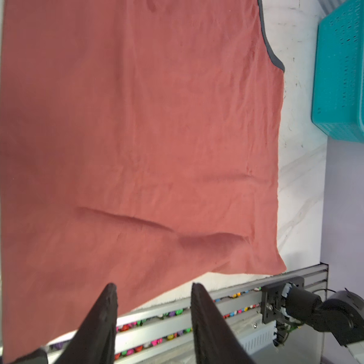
Input: the camera and the hem @ x=186, y=278 less than 5.4 inches apart? (Y/N)
Output: N
Input: Camera distance of point x=363, y=166? Round it.
Output: 27 inches
Input: Estimate the true distance between the hem @ x=186, y=278 and point x=259, y=87. Round it.
Output: 14 inches
Input: in the picture how much farther away point x=276, y=84 is than point x=173, y=233
Round it.
Output: 7 inches
Input: Depth of point x=154, y=78 from the viewer? Round it.
Output: 10 inches
Input: Is point x=220, y=104 further back in the scene than point x=140, y=324? (Y/N)
Output: Y
Input: What's the 3D distance point x=276, y=84 to point x=173, y=233? Round it.
Output: 15 inches
